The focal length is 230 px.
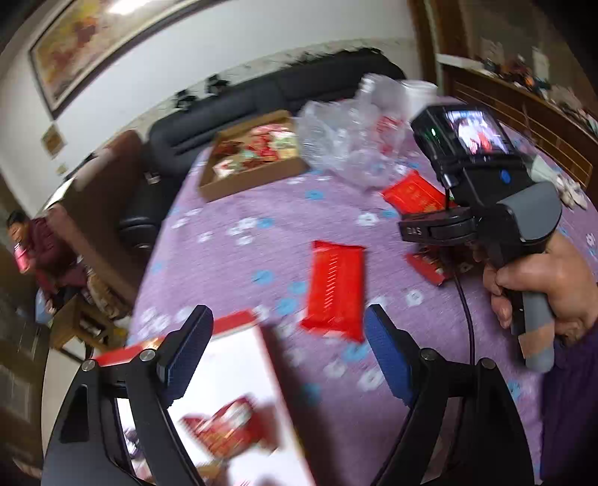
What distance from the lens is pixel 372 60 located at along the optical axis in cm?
109.3

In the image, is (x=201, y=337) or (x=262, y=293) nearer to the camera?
(x=201, y=337)

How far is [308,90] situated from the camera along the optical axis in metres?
1.202

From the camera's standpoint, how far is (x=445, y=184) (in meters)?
0.121

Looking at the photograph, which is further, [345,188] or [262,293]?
[345,188]

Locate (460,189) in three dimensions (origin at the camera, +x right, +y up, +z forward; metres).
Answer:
(0.109, 0.035, 0.112)

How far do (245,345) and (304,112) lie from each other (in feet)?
1.115

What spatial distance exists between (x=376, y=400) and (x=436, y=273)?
12.7 centimetres

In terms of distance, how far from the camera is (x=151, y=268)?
327 millimetres

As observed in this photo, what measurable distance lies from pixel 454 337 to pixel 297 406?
0.506 feet

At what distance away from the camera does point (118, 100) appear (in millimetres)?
1143

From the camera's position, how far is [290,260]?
0.273 m

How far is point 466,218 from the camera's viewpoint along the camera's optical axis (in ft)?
0.356

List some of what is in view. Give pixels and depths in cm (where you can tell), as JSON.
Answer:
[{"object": "seated person", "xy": [41, 243]}, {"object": "dark sofa", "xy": [261, 101], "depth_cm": 120.7}]

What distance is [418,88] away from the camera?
0.345m

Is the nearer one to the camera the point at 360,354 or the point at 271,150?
the point at 360,354

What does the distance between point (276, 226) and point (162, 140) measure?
4.671ft

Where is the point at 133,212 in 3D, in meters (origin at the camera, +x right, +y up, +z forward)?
(-0.869, 0.184, 1.078)
